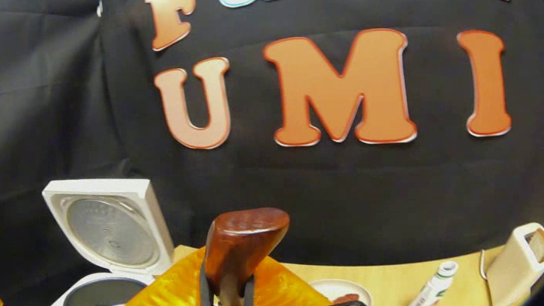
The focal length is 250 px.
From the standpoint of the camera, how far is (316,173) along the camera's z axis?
54.7 centimetres

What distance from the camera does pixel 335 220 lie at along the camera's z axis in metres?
0.56

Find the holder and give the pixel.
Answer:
(517,272)

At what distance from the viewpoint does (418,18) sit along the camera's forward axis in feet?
1.15

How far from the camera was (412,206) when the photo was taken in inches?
19.67

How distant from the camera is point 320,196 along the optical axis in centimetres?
55.8

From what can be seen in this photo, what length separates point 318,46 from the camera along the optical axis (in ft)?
1.50

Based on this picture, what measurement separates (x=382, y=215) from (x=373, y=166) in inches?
5.53

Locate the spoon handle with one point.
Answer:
(238,249)

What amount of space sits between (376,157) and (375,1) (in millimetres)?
364

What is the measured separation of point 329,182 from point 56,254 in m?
0.82

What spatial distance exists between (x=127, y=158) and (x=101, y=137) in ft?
0.44

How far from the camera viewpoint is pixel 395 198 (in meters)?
0.51

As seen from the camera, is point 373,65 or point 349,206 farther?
point 349,206

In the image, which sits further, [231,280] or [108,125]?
[108,125]

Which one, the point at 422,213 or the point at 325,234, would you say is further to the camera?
the point at 325,234

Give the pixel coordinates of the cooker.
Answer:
[90,296]

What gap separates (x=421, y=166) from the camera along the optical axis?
1.528 feet

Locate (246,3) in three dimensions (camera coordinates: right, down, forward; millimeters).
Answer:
(-43, -391, 478)

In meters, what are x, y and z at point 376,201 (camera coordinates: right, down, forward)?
(0.239, 0.125, 0.520)
